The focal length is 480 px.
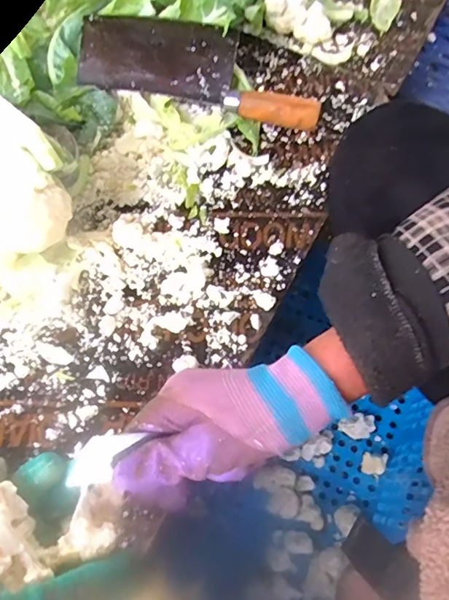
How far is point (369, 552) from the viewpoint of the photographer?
33.6 cm

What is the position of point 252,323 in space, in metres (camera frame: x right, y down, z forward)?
(0.027, 0.022, 0.456)

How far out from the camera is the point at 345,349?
0.294 meters

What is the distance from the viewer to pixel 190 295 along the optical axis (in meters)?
0.468

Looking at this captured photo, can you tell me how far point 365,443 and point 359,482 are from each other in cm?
6.0

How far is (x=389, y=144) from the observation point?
38.3 cm

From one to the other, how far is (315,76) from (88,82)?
267 millimetres

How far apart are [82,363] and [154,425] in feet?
0.568

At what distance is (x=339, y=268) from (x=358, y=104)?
1.068 ft

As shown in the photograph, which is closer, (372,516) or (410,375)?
(410,375)

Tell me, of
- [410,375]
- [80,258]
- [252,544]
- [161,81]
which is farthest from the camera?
[252,544]

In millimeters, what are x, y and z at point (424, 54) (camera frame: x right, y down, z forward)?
(308, -378, 741)

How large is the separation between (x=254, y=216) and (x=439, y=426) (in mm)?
263

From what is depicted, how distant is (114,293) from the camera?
1.551ft

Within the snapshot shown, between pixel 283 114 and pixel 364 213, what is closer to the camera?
pixel 364 213

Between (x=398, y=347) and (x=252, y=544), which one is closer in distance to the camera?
(x=398, y=347)

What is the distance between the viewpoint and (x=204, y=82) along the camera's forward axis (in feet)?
1.762

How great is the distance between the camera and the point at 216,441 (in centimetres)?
28.1

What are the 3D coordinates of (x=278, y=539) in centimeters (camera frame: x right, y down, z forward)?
(7.9, 35.1, 70.6)

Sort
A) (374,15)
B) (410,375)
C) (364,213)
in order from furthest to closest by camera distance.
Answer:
1. (374,15)
2. (364,213)
3. (410,375)

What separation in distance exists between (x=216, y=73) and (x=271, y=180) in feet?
0.456

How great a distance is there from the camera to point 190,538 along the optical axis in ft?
2.268

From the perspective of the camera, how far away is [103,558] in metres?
0.277
